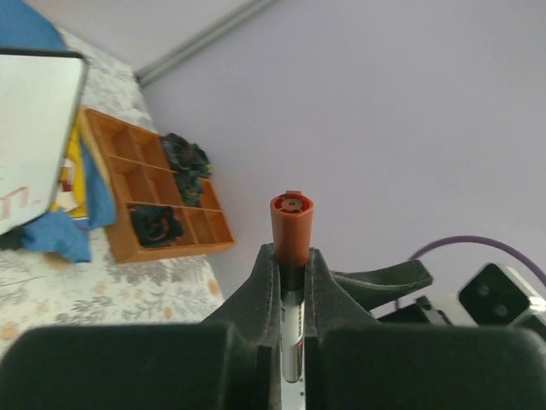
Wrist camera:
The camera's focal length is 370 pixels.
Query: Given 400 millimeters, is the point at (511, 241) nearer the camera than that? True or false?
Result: false
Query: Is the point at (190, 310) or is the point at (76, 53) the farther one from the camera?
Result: the point at (190, 310)
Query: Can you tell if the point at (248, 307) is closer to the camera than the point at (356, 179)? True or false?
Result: true
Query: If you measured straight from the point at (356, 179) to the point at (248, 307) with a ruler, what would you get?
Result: ~769 millimeters
